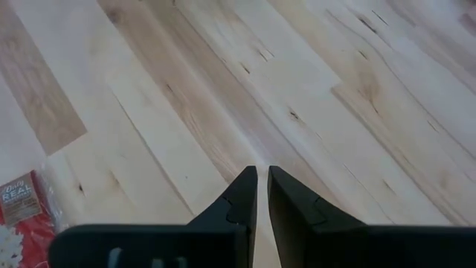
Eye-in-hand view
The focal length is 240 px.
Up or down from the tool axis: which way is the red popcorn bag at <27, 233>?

Down.

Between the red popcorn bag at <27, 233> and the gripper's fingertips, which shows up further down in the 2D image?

The red popcorn bag at <27, 233>.

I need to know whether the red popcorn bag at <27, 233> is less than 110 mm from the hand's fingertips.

No.

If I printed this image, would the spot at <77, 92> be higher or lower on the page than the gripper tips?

Higher.

